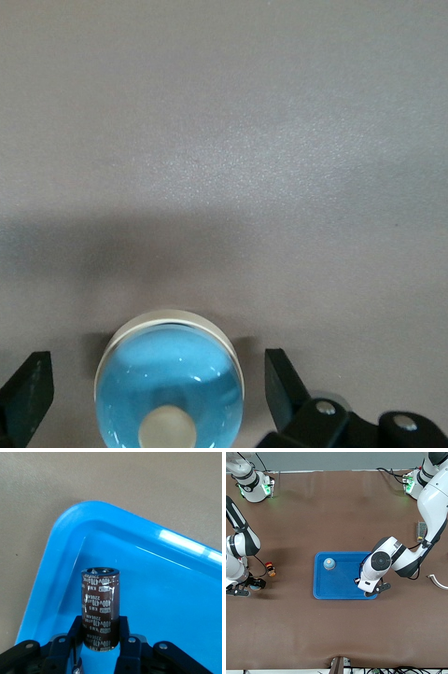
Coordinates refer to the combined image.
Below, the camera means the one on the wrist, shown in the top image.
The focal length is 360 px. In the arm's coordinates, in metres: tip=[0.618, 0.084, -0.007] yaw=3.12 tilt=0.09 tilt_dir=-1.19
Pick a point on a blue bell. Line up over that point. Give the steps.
Blue bell: pixel (166, 389)
Going straight down, the gripper lands at: (158, 357)
Error right in the picture ≈ 0.006 m
Error up in the picture ≈ 0.002 m
Picture right, in the arm's axes = (cos(yaw), sin(yaw)) = (cos(3.12), sin(3.12)) = (-1.000, 0.022)
Picture up, in the arm's axes = (-sin(yaw), cos(yaw)) = (-0.022, -1.000)
Move = error right × picture right + error up × picture up = 0.006 × (-1.000, 0.022) + 0.002 × (-0.022, -1.000) = (-0.006, -0.002) m
Target = tip + move = (0.618, 0.084) + (-0.006, -0.002) = (0.612, 0.082) m
Length of the move = √((-0.006)² + (-0.002)²) = 0.006 m
Lined up before the move (within 0.02 m)? 0.006 < 0.02, so yes
